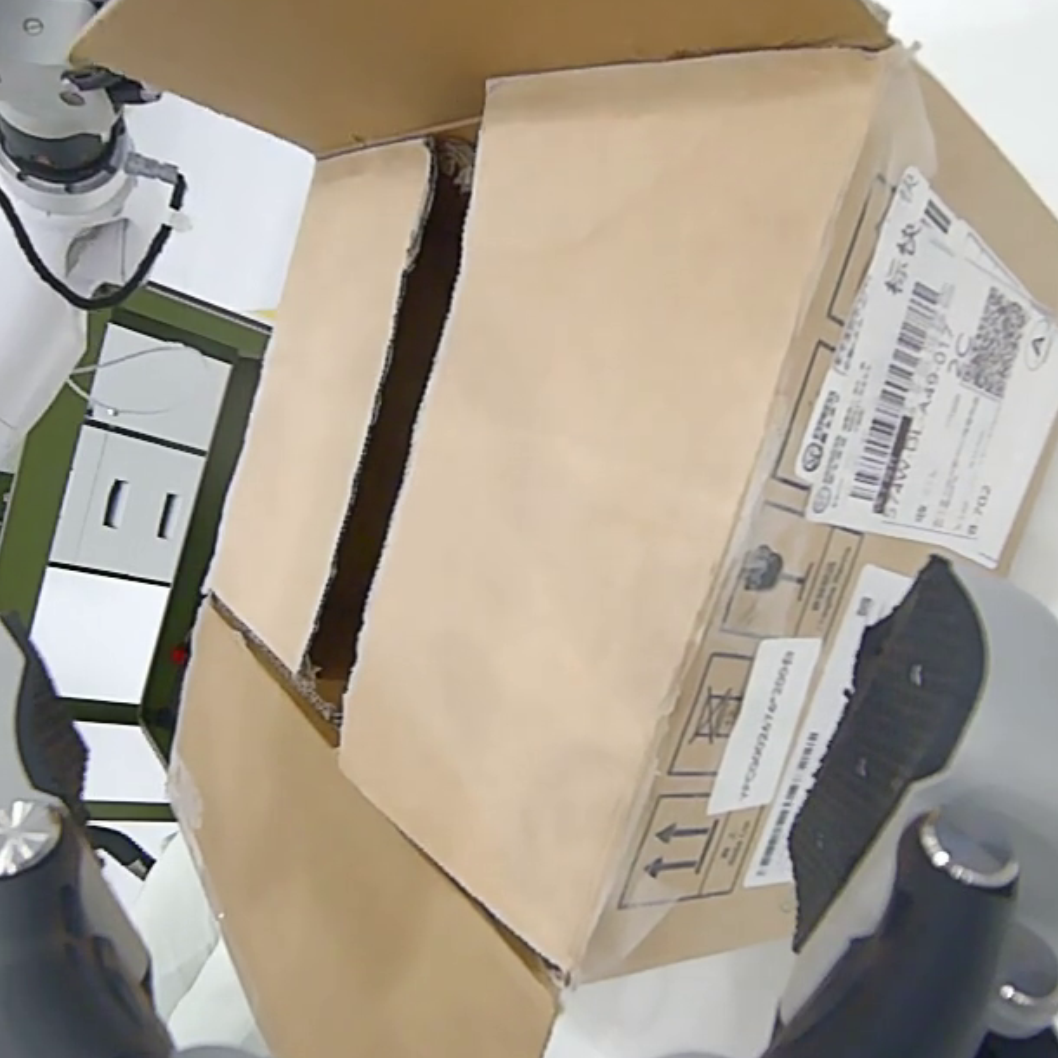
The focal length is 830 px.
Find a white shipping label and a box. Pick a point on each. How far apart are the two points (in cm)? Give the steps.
White shipping label: pixel (949, 375), depth ≈ 21.5 cm
Box: pixel (672, 318), depth ≈ 20.0 cm
Difference across the image ≈ 7.9 cm
Depth difference = 21.5 - 20.0 = 1.5 cm
Distance = √(difference across the image² + depth difference²) = √(7.9² + 1.5²) = 8.0 cm
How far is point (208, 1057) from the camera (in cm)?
6.3
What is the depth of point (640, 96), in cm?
20.5
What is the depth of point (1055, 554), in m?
0.271
